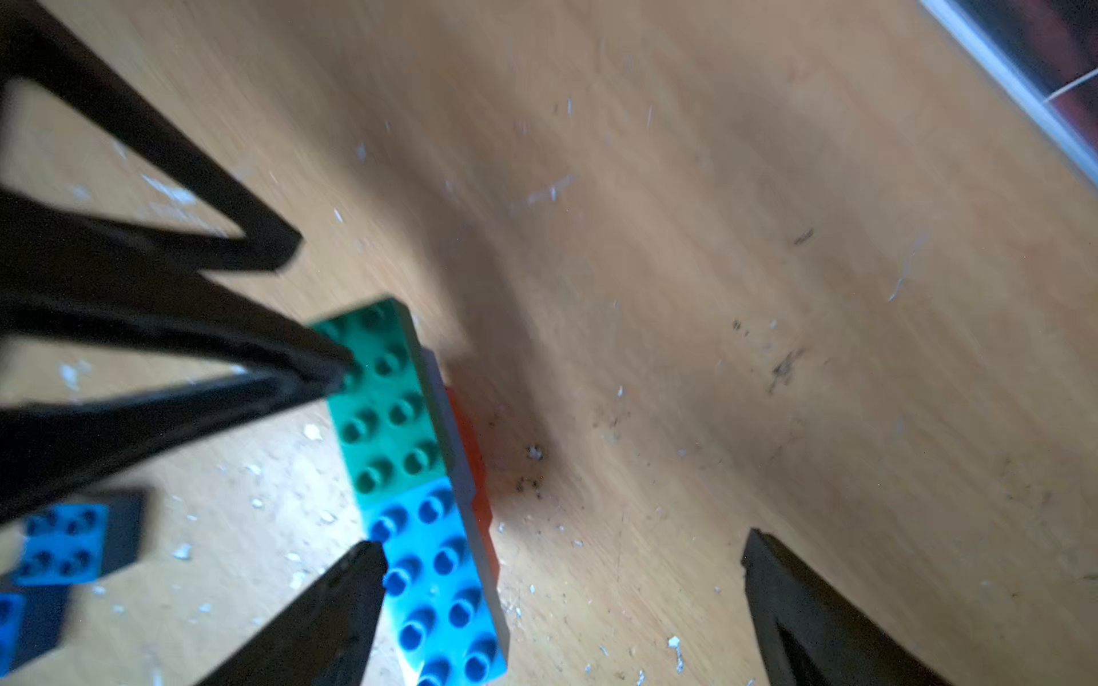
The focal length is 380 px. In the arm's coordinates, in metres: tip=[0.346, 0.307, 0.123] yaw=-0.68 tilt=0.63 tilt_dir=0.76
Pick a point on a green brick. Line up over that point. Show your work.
Green brick: at (386, 415)
Where the gripper would land: (536, 478)
Error right in the picture ≈ -0.051 m
Error up in the picture ≈ 0.032 m
Picture right, in the arm's axes = (cos(yaw), sin(yaw)) = (cos(-0.68), sin(-0.68)) = (0.778, -0.629)
Picture up, in the arm's axes = (-sin(yaw), cos(yaw)) = (0.629, 0.778)
Move = error right × picture right + error up × picture up = -0.051 × (0.778, -0.629) + 0.032 × (0.629, 0.778) = (-0.020, 0.057) m
Goal = tip + move = (0.346, 0.307) + (-0.020, 0.057) = (0.326, 0.364) m
Length of the move = √((-0.020)² + 0.057²) = 0.060 m
Lined up before moving (within 0.02 m)? 0.060 ≥ 0.02, so no
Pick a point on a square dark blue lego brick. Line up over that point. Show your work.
Square dark blue lego brick: at (97, 537)
Where the gripper would land: (536, 478)
Error right in the picture ≈ -0.198 m
Error up in the picture ≈ -0.020 m
Picture right, in the arm's axes = (cos(yaw), sin(yaw)) = (cos(-0.68), sin(-0.68)) = (0.778, -0.629)
Picture up, in the arm's axes = (-sin(yaw), cos(yaw)) = (0.629, 0.778)
Move = error right × picture right + error up × picture up = -0.198 × (0.778, -0.629) + (-0.020) × (0.629, 0.778) = (-0.167, 0.109) m
Goal = tip + move = (0.346, 0.307) + (-0.167, 0.109) = (0.179, 0.416) m
Length of the move = √((-0.167)² + 0.109²) = 0.199 m
Lined up before moving (within 0.02 m)? 0.199 ≥ 0.02, so no
